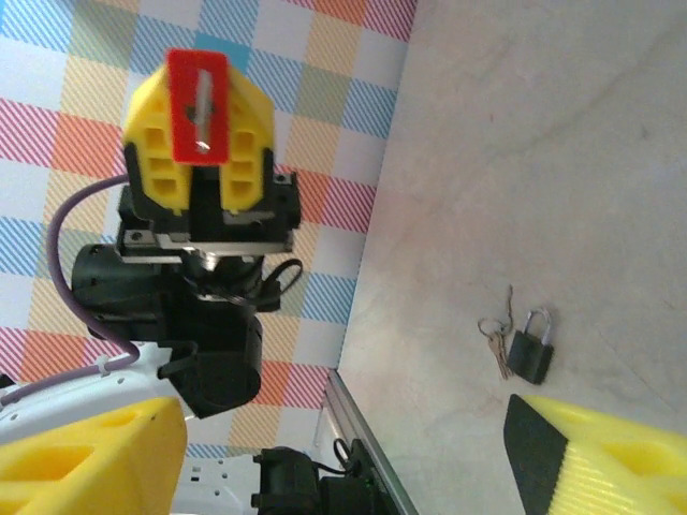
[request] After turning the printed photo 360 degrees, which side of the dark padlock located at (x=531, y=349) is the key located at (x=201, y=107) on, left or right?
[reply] left
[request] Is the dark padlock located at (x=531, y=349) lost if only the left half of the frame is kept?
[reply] yes
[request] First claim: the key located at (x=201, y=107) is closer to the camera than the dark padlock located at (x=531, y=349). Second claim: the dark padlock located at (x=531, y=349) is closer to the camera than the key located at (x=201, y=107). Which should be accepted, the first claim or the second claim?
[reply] the first claim
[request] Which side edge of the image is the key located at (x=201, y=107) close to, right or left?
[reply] left
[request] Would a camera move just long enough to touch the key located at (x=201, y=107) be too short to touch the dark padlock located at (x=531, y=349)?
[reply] yes
